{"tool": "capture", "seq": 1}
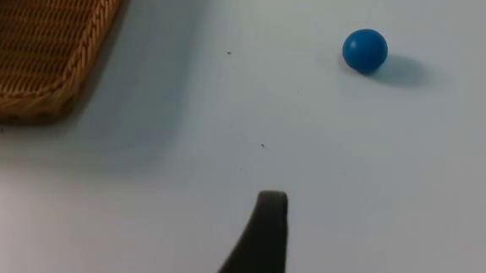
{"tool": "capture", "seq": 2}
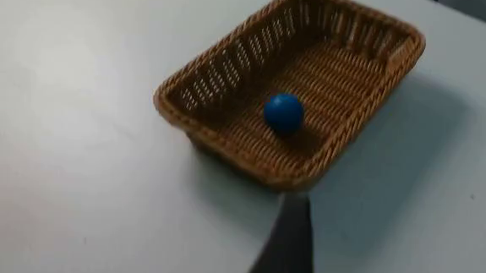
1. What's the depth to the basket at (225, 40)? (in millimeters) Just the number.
589
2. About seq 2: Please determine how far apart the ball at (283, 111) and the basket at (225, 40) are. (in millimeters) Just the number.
114
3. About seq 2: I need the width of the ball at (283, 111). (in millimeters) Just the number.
42
